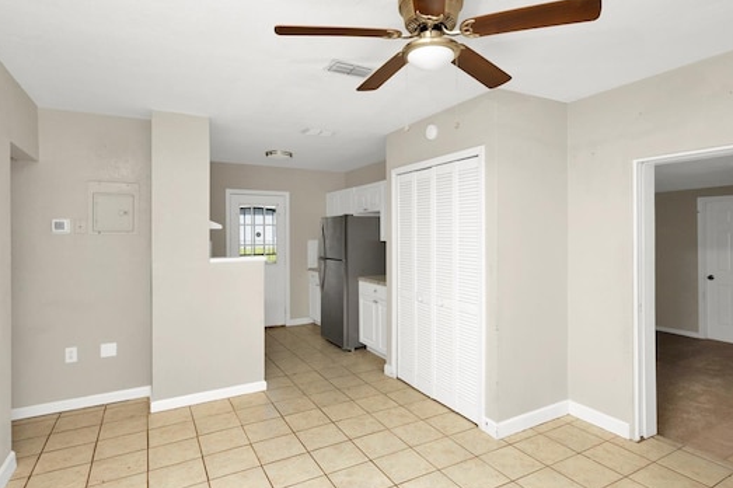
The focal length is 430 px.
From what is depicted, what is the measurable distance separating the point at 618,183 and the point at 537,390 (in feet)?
5.28

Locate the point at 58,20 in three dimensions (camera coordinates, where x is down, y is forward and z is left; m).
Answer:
(-1.06, 2.08, 1.45)

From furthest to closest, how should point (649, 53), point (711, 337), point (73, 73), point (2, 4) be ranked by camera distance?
1. point (711, 337)
2. point (73, 73)
3. point (649, 53)
4. point (2, 4)

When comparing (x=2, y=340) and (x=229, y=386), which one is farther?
(x=229, y=386)

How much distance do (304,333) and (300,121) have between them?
3292 millimetres

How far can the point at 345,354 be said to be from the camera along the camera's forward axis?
5075 mm

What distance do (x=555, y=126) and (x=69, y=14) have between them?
10.0 ft

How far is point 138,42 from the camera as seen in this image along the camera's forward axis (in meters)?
2.30

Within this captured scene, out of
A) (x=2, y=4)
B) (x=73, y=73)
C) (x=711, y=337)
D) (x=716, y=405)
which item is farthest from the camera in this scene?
(x=711, y=337)

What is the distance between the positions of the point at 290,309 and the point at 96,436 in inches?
138

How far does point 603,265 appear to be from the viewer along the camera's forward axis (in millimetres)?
3027

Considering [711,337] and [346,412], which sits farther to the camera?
[711,337]

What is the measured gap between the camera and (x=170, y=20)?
205 cm

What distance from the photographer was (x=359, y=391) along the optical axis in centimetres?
389

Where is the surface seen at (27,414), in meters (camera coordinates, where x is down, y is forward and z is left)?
(1.33, 3.56, 2.66)

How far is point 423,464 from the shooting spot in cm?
267

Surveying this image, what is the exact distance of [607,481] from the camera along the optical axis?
243 centimetres

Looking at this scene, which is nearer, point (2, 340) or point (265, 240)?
point (2, 340)

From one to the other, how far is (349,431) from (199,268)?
183cm

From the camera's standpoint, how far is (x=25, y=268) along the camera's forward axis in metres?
3.51

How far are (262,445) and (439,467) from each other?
3.92 ft

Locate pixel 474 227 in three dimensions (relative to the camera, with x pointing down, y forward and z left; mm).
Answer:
(-122, 3132, -803)

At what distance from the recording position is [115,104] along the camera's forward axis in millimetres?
3401
